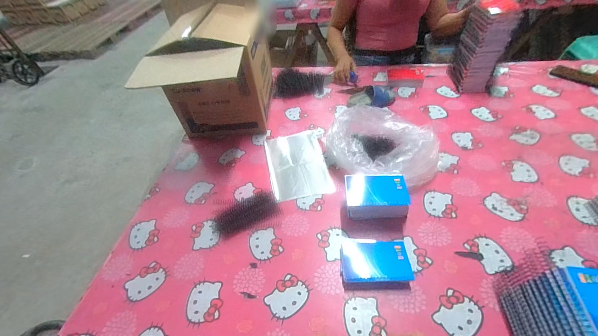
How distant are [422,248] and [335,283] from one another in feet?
0.686

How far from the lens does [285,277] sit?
561 millimetres

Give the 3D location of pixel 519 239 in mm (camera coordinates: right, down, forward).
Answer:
(487, 157, 571)

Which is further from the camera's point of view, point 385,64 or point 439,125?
point 385,64

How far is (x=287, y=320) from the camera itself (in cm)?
50.8

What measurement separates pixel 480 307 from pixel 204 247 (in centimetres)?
59.3

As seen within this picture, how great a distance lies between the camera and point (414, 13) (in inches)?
42.37

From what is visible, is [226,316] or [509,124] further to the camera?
[509,124]

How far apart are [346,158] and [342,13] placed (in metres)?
0.812

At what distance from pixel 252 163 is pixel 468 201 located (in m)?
0.605

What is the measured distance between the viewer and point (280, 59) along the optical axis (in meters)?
2.350

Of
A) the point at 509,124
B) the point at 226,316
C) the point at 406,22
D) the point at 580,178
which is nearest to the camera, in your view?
the point at 226,316

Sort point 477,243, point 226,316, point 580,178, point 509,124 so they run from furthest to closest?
1. point 509,124
2. point 580,178
3. point 477,243
4. point 226,316

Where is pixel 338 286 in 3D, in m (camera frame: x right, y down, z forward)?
(0.083, 0.247, 0.539)

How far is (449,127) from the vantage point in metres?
0.854

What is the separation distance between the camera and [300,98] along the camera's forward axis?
106.2 cm

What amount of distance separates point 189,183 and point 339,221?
463 millimetres

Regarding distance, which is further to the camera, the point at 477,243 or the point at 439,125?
the point at 439,125

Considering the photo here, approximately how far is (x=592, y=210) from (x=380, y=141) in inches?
19.94

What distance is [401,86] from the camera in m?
1.041

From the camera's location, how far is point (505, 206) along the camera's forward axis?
2.065 ft

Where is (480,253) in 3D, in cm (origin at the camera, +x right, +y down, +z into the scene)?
(39.0, 18.5, 55.9)

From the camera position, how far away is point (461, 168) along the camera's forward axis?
2.382 ft
